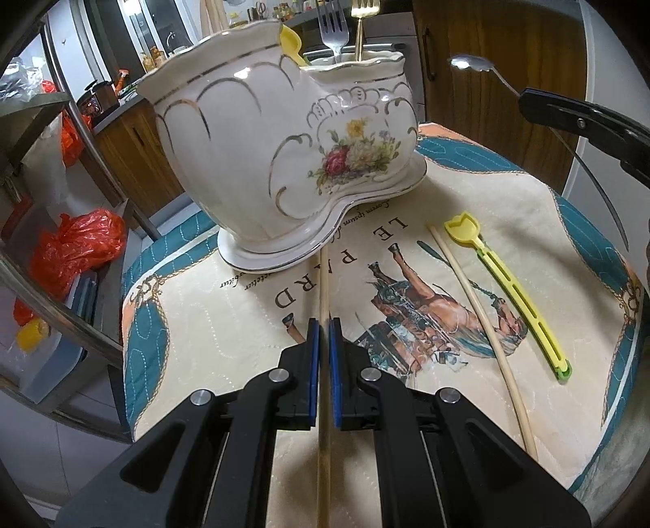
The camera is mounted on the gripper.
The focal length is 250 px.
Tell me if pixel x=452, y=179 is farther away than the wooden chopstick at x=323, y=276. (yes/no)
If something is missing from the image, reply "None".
yes
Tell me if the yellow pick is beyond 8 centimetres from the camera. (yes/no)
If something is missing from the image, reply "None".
yes
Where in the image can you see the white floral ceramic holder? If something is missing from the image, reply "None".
x=264, y=142
